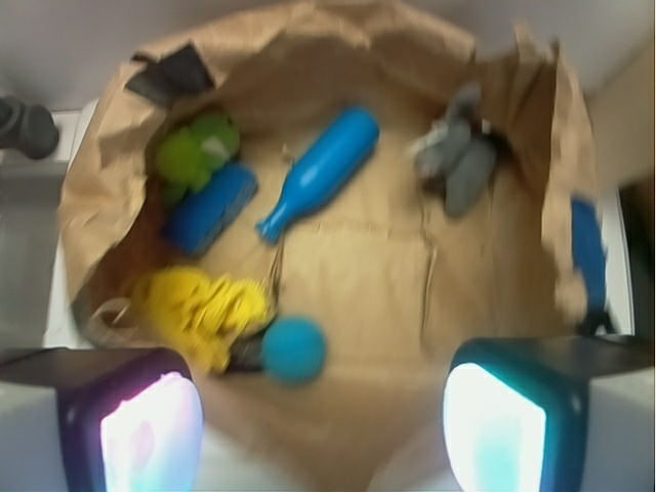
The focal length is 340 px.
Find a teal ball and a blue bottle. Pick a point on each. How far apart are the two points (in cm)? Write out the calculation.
Teal ball: at (294, 340), depth ~ 20.0 cm
Blue bottle: at (344, 146), depth ~ 23.1 cm
Gap across the image ~ 12.9 cm
Depth gap = 23.1 - 20.0 = 3.1 cm
Total distance = sqrt(gap across the image**2 + depth gap**2) = sqrt(12.9**2 + 3.1**2) = 13.3 cm
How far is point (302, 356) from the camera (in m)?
0.200
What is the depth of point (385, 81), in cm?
23.0
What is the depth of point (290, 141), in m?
0.255
